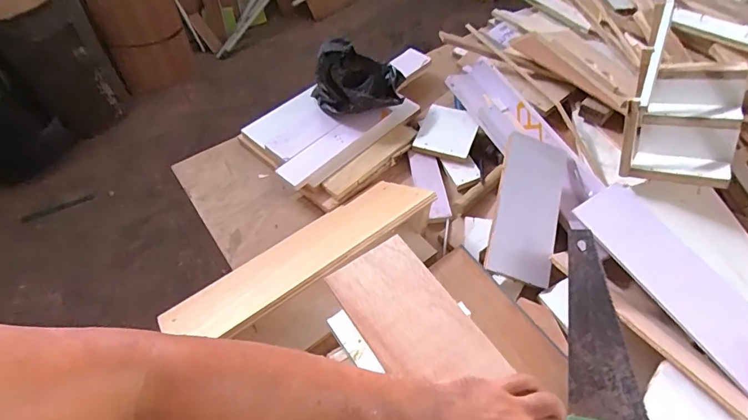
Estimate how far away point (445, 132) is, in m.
0.997
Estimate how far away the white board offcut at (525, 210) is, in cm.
84.5
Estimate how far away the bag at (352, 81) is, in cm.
102.3
